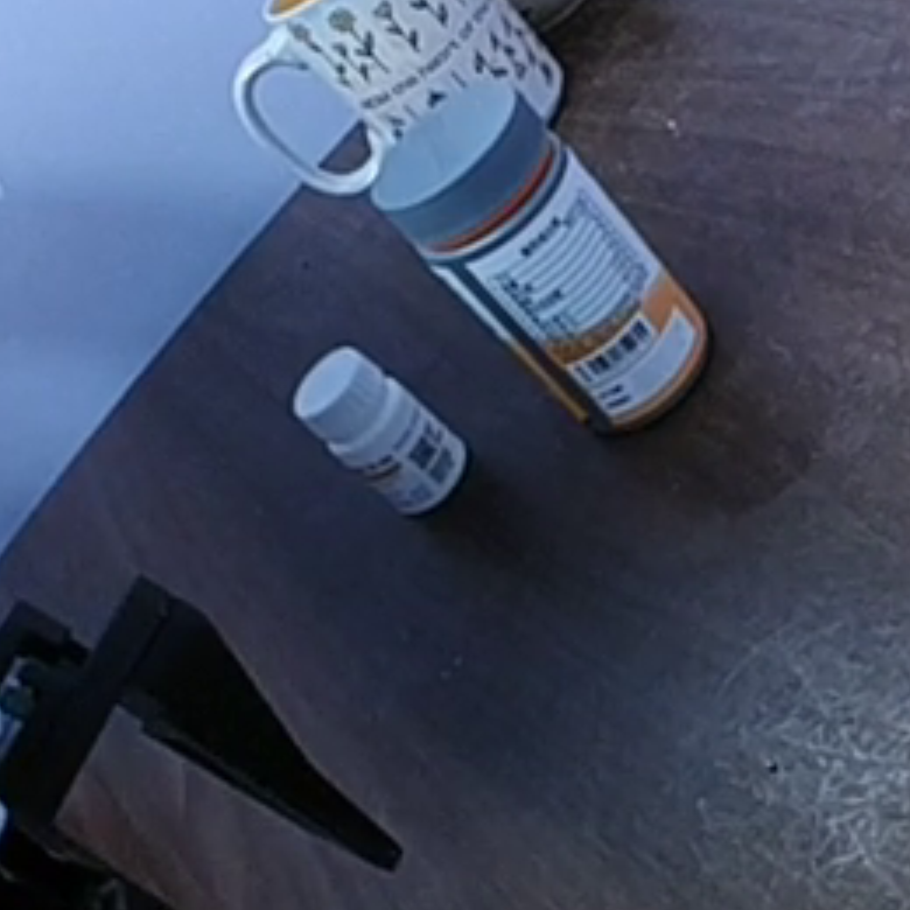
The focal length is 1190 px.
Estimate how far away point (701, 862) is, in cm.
27.4
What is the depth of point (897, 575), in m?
0.28
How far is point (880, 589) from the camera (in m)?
0.28
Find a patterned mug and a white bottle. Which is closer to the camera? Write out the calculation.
Patterned mug: at (383, 8), depth ≈ 45.9 cm
White bottle: at (383, 435), depth ≈ 39.3 cm
Depths: 39.3 < 45.9
Answer: white bottle
